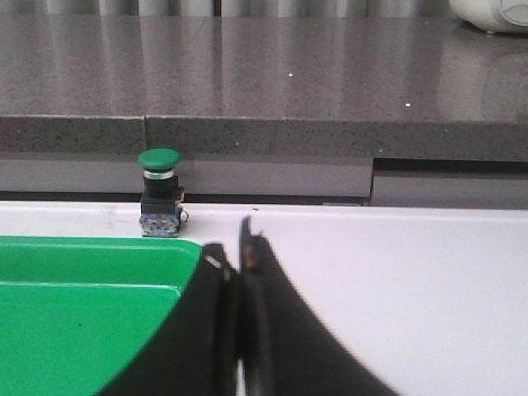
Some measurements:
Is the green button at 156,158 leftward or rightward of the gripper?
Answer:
left
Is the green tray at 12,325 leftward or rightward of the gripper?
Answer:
left
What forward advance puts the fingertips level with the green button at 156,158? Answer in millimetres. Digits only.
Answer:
356
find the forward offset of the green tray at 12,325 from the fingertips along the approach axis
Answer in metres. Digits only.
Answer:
0.222
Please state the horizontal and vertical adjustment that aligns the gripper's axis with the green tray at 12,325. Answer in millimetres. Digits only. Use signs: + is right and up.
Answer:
-155, -195
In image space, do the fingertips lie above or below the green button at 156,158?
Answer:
below
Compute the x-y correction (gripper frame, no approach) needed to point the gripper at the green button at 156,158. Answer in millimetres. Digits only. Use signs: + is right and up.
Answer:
-69, -125
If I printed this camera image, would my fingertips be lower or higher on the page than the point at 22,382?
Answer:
higher
